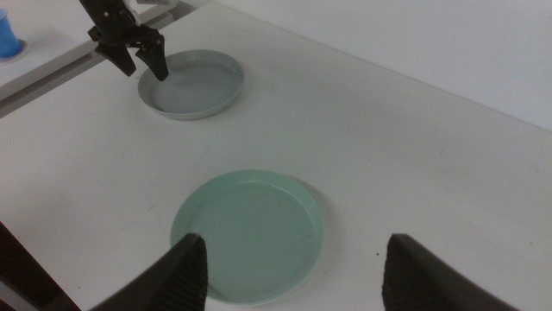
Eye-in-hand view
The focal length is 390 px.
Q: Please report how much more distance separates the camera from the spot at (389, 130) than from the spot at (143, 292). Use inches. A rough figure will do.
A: 20 inches.
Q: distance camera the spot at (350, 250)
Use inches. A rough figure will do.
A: 19 inches.
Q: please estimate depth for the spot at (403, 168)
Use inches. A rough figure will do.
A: 22 inches.
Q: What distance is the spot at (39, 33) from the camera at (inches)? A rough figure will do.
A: 33 inches.
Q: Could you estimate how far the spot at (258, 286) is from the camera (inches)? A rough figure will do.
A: 18 inches.
